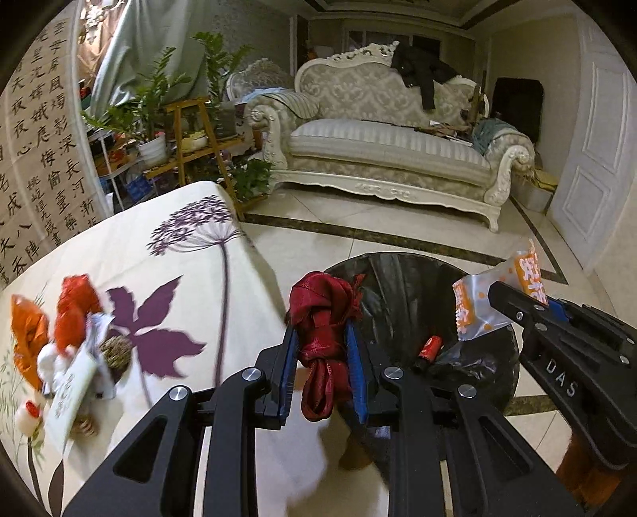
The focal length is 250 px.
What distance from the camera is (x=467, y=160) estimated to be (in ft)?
3.749

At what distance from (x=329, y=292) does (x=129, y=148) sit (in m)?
1.524

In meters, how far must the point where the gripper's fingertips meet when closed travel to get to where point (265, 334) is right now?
0.048

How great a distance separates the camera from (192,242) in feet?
0.767

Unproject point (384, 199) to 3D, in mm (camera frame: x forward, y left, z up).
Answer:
(1496, -405, 441)

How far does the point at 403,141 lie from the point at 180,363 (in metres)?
1.473

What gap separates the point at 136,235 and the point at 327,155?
1320 millimetres

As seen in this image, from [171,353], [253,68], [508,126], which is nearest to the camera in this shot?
[171,353]

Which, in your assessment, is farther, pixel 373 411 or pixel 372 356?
pixel 372 356

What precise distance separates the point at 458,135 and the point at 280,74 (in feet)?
10.407

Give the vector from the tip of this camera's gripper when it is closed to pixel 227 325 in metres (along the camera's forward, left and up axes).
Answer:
(0.033, 0.067, -0.007)

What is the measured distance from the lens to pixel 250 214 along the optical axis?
1.461 metres

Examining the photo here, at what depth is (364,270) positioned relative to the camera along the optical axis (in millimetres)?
331

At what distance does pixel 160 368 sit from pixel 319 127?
1.532 meters

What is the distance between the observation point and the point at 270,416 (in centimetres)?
6.3

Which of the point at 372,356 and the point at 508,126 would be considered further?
the point at 508,126

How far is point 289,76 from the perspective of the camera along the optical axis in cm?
318.3

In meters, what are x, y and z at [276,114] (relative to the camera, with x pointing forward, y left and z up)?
(1.275, 0.276, 0.941)

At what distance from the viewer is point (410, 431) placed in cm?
5.0

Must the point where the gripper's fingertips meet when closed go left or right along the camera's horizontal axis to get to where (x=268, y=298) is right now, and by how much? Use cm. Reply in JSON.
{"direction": "left", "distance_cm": 4.1}

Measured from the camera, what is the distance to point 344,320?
0.112m

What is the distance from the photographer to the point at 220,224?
10.15 inches

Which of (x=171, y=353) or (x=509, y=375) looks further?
(x=509, y=375)

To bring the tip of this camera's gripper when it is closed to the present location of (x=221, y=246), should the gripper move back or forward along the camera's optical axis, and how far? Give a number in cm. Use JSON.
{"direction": "forward", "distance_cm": 9.7}

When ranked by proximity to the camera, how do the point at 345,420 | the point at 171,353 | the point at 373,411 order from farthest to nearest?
the point at 171,353
the point at 345,420
the point at 373,411

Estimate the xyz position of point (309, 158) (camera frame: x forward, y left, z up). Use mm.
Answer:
(1442, 78, 692)

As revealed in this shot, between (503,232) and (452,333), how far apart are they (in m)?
1.578
